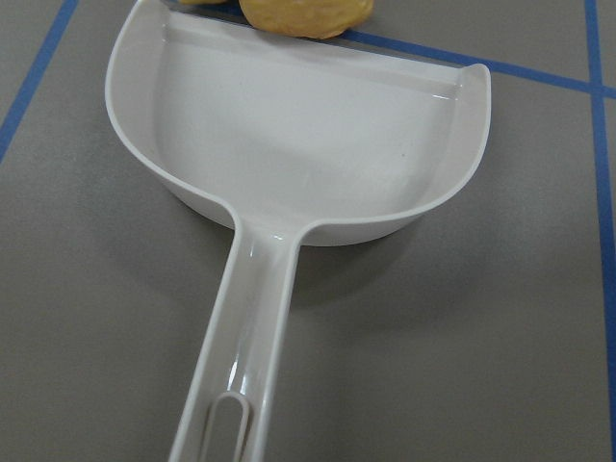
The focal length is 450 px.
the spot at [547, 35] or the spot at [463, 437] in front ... spot at [463, 437]
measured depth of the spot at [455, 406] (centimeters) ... 24.8
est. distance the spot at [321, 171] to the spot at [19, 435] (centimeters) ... 22.1
